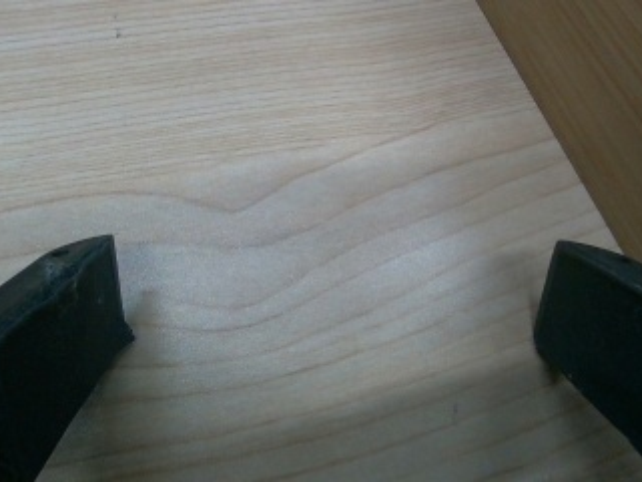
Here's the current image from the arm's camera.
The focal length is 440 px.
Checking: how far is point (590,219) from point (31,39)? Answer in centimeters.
About 17.7 centimeters.
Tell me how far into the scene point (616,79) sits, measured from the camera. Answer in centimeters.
11.4 centimeters, roughly.
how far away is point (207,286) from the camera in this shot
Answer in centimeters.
I'd say 10.6 centimeters.
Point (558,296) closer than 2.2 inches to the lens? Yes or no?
No
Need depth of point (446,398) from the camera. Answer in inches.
4.1 inches from the camera.
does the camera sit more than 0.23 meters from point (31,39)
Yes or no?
No
